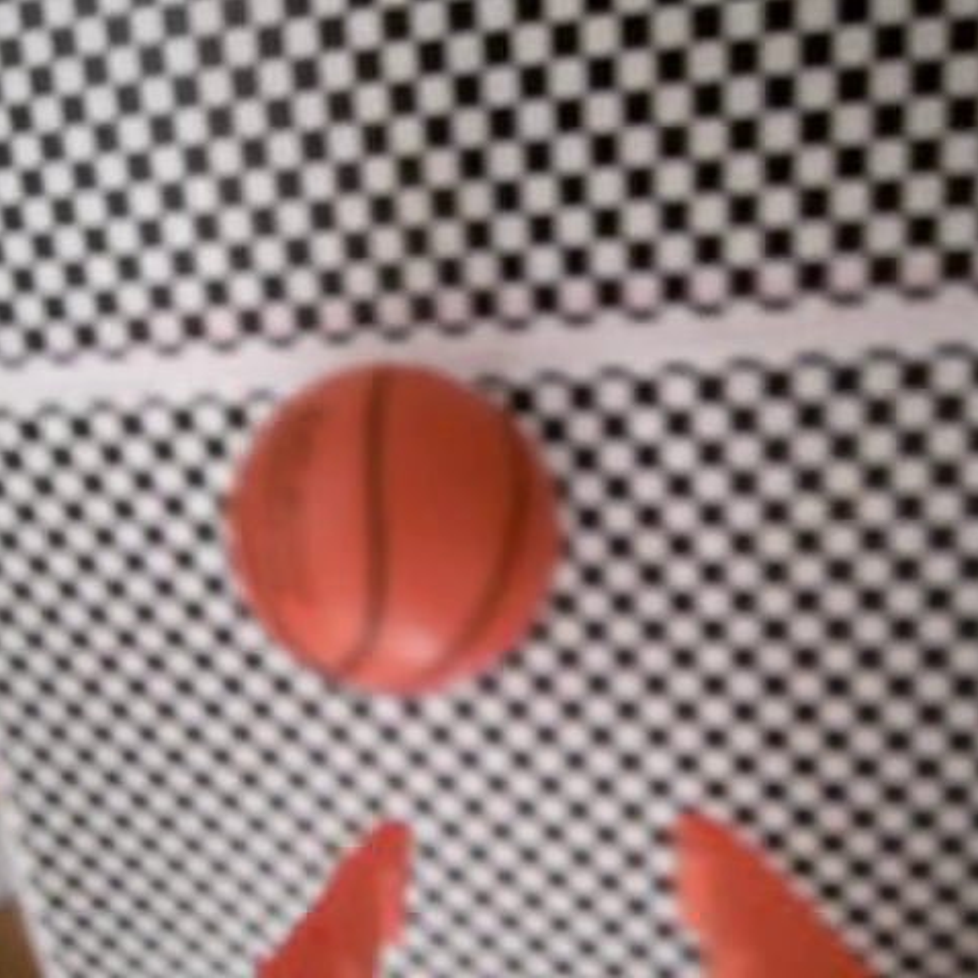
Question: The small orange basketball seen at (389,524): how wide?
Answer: Around 5.4 centimetres.

